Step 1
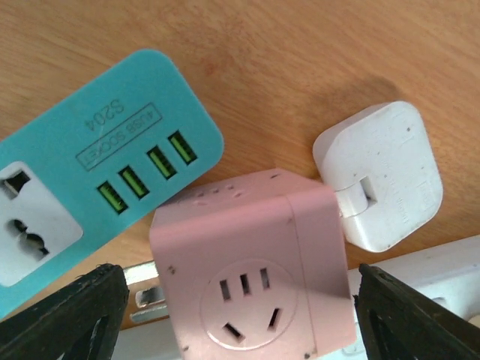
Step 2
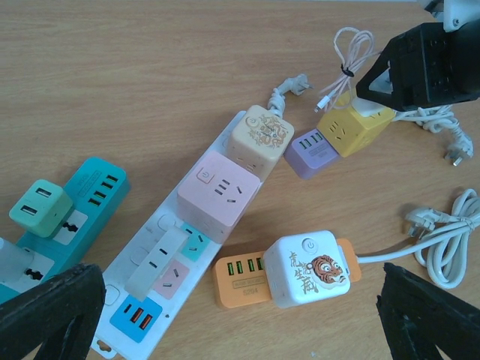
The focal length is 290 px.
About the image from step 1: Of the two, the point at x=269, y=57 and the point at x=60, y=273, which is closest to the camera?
point at x=60, y=273

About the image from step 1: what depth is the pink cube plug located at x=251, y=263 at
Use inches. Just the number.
3.5

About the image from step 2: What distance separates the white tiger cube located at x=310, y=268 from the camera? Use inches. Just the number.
9.7

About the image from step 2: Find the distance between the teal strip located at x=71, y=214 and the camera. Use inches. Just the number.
11.4

